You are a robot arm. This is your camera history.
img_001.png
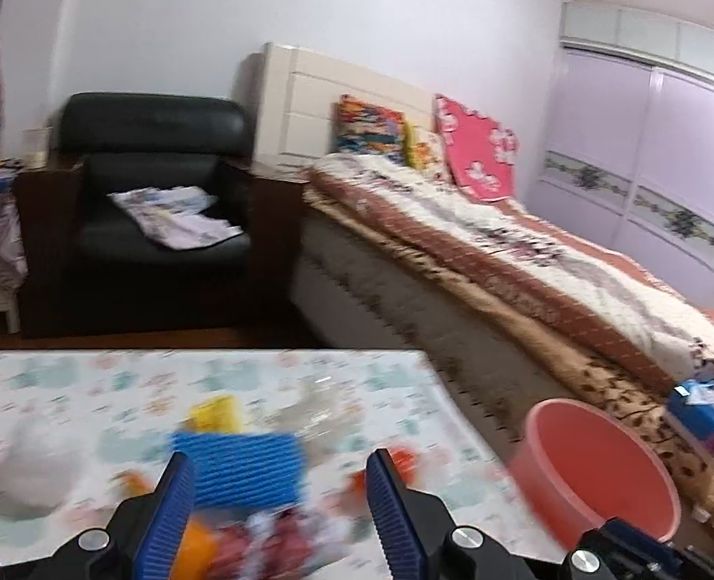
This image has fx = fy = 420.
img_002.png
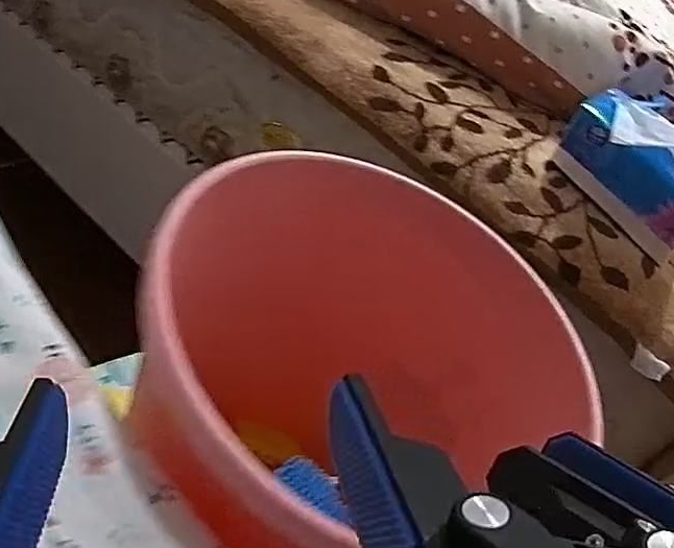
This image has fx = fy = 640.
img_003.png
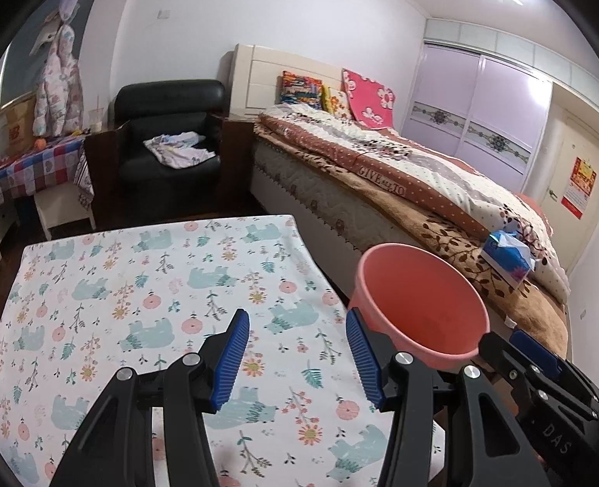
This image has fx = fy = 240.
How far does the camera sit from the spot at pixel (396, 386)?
0.066 meters

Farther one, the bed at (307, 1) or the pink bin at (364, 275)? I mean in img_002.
the bed

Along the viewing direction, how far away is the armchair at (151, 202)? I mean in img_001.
1.211 meters

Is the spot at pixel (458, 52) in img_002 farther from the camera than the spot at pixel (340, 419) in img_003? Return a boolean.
true

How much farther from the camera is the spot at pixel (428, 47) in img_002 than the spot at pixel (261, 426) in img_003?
0.433 meters

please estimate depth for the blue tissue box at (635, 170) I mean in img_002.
0.475 meters

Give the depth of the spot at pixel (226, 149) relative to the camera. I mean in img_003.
1.151 meters

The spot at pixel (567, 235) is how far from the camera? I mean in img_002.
0.497 meters

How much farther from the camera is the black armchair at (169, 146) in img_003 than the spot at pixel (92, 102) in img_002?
0.333 meters

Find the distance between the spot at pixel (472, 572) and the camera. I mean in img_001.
0.065 meters

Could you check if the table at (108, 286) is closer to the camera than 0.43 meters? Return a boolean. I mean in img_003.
true

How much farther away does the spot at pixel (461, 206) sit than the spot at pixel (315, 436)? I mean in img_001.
0.932 meters

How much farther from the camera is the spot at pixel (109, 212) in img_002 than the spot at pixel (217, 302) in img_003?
0.518 meters

